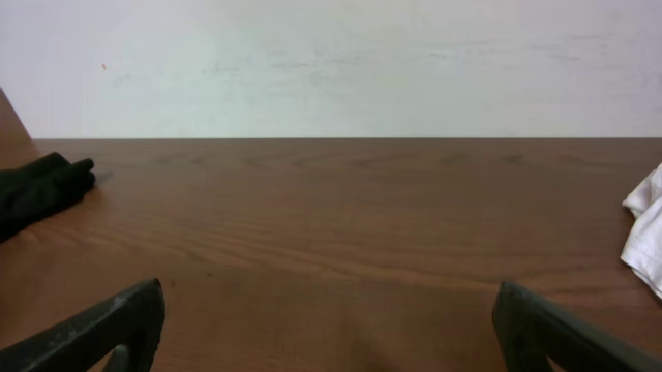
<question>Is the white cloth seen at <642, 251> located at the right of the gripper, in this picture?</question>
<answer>yes</answer>
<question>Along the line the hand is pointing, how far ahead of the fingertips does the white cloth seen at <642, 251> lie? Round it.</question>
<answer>7 inches more.</answer>
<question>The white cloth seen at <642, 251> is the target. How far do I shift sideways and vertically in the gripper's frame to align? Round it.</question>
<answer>Shift 11 inches right and 4 inches down.</answer>
